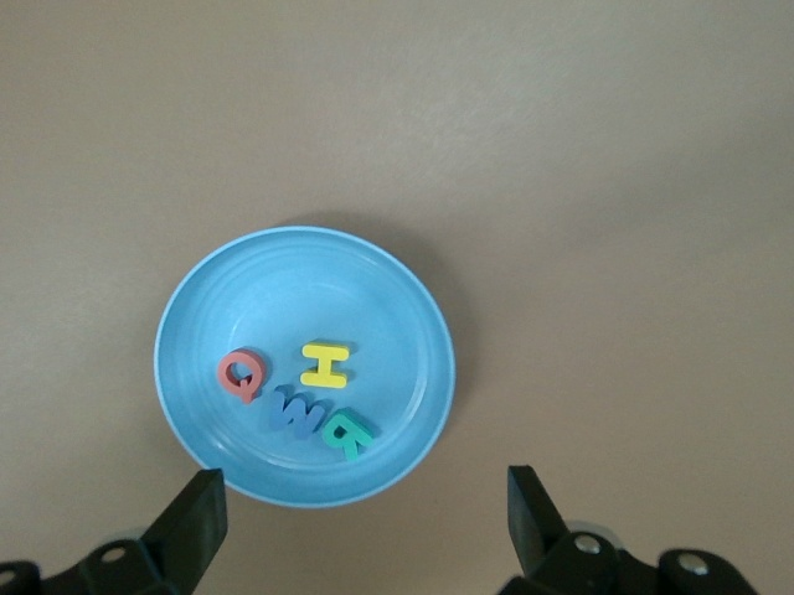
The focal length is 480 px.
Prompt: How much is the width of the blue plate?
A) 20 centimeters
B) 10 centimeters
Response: A

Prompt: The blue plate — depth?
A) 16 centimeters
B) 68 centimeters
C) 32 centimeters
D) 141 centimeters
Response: C

